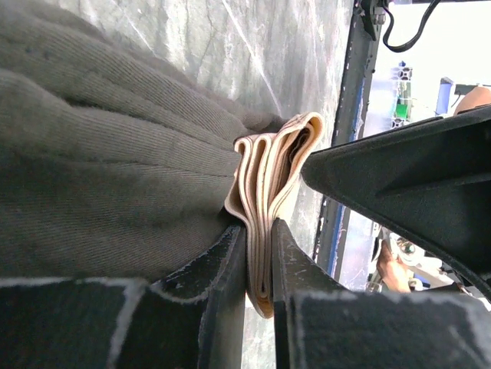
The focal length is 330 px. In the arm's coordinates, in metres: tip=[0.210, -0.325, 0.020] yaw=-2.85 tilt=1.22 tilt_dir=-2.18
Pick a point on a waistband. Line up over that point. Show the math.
Waistband: pixel (269, 193)
Going straight down, the gripper lands at: (236, 220)
Gap right in the picture ≈ -0.011 m (measured in the arm's xy plane; from this camera angle, the point appears right of the landing spot)
Gap up in the picture ≈ 0.019 m
Picture right, in the arm's axes = (cos(yaw), sin(yaw)) = (cos(-2.85), sin(-2.85)) = (-0.958, -0.287)
Picture up, in the arm's axes = (-sin(yaw), cos(yaw)) = (0.287, -0.958)
Move = gap right · picture right + gap up · picture up = -0.011 · (-0.958, -0.287) + 0.019 · (0.287, -0.958) = (0.016, -0.015) m
Goal = tip + move = (0.210, -0.325) + (0.016, -0.015) = (0.226, -0.340) m
Length of the move = √(0.016² + (-0.015)²) = 0.022 m
Lined up already (within 0.02 m)? 0.022 ≥ 0.02, so no
